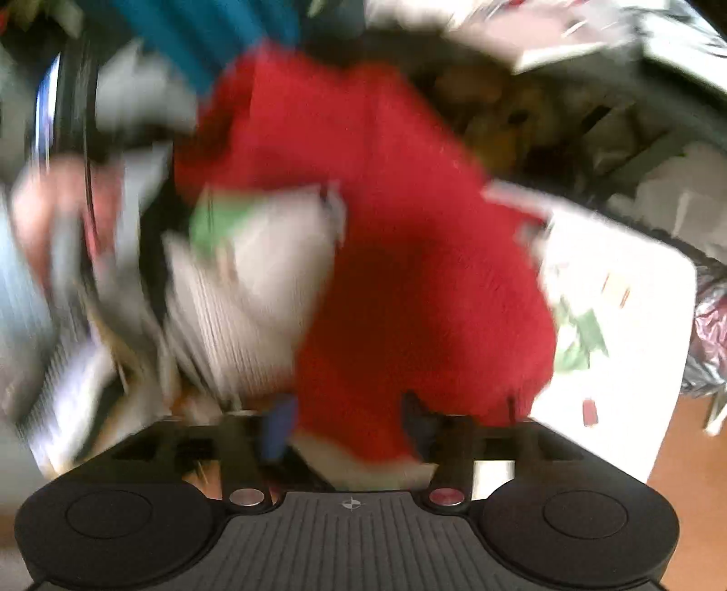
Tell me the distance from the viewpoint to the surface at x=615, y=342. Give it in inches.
Its depth is about 9.3 inches.
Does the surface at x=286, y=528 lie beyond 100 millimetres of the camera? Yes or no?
No
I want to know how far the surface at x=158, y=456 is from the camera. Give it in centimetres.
Maybe 6.4 centimetres.
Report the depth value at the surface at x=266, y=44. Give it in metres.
Looks like 0.451 metres.
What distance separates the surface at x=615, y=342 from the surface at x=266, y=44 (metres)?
It comes to 0.671 metres.
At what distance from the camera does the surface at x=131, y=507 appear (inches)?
1.8 inches or so.
